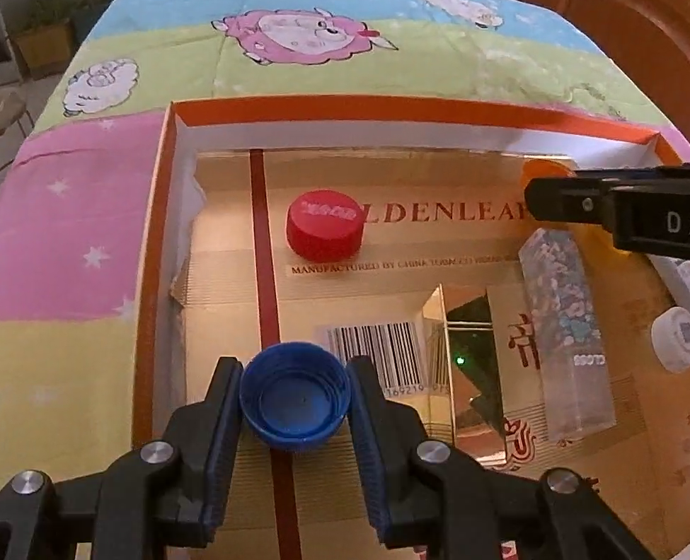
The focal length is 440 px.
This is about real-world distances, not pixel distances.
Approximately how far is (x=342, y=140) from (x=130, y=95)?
135 mm

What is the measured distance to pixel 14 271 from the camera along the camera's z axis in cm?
14.2

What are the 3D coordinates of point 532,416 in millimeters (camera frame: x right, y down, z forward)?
(69, 49, 142)

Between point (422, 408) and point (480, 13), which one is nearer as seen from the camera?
point (422, 408)

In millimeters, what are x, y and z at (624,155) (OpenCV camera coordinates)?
(185, -77, 233)

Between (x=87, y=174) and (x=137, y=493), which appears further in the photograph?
(x=87, y=174)

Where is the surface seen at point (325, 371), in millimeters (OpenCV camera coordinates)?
(-5, 25, 118)

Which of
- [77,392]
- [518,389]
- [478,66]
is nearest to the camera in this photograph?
[77,392]

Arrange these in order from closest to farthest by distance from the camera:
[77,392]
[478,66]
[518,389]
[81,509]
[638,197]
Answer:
1. [81,509]
2. [638,197]
3. [77,392]
4. [518,389]
5. [478,66]

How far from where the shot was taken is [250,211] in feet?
0.576

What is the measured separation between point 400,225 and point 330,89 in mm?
114

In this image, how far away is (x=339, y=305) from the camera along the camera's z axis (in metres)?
0.156

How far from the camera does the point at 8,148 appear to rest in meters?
1.032

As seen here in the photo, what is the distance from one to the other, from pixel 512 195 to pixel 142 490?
20.0 centimetres

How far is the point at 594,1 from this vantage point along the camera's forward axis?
597 mm

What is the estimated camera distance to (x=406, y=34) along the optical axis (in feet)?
1.001

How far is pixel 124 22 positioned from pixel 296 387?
34.2cm

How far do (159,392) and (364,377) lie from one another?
0.062 m

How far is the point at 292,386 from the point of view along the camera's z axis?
119mm

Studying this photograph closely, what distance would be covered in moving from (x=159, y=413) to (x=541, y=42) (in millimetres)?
447

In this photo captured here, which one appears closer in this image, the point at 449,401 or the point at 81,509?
the point at 81,509

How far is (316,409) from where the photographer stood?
0.117 meters

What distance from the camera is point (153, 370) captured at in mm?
117
